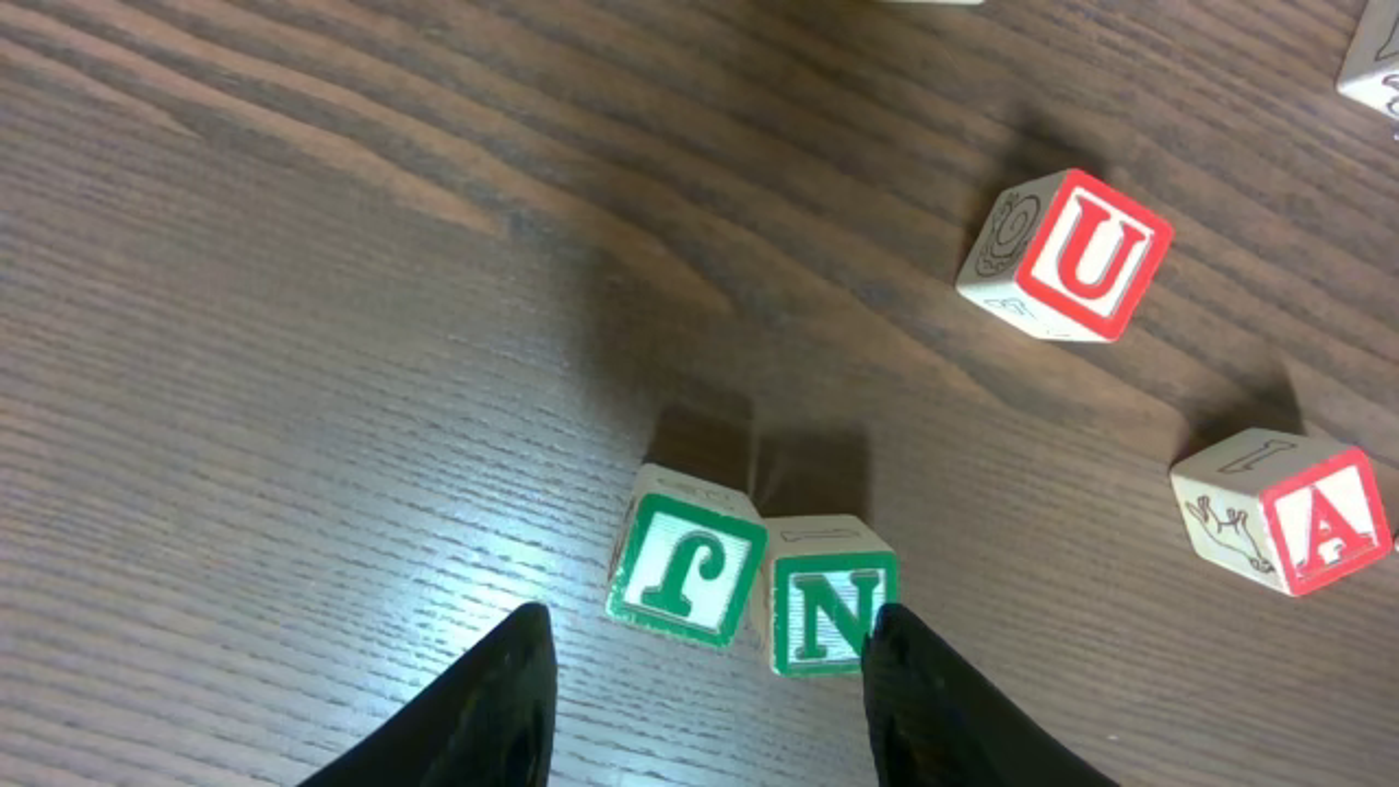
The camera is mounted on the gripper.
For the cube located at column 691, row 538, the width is 1.2 inches.
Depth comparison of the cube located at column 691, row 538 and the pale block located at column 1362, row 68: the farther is the pale block.
